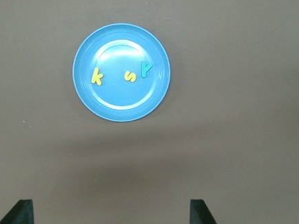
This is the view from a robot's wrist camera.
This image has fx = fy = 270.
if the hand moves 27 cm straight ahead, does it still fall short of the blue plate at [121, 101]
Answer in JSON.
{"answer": true}
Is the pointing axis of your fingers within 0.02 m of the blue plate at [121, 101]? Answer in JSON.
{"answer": false}
